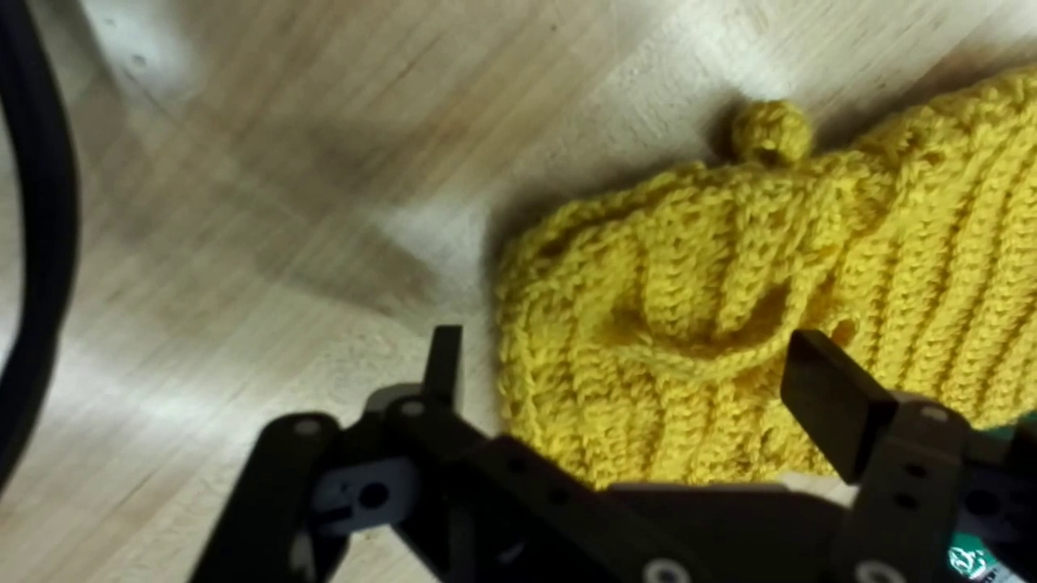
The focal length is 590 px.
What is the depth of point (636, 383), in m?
0.19
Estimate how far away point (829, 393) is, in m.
0.14
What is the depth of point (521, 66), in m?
0.14
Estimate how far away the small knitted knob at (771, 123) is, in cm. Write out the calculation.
Real span ~ 1.8 cm
Edge pixels: (771, 100), (771, 166)
Span in pixels = 166 - 100 = 66 px
Distance = focal length * real span / span in pixels = 590 * 1.8 / 66 = 16.1 cm
